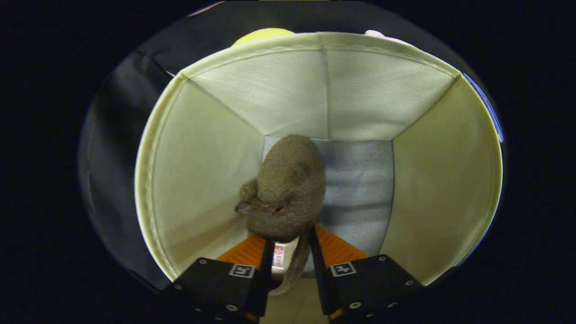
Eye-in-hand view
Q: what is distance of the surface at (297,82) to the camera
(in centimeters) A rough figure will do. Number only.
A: 8
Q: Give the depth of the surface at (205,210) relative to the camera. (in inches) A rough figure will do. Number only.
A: 4
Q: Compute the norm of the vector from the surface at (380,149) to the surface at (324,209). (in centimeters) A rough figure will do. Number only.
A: 11
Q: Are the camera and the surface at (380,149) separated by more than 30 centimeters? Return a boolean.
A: False
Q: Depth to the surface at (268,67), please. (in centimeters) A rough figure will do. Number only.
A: 6
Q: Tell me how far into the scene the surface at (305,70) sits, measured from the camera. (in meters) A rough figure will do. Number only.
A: 0.06
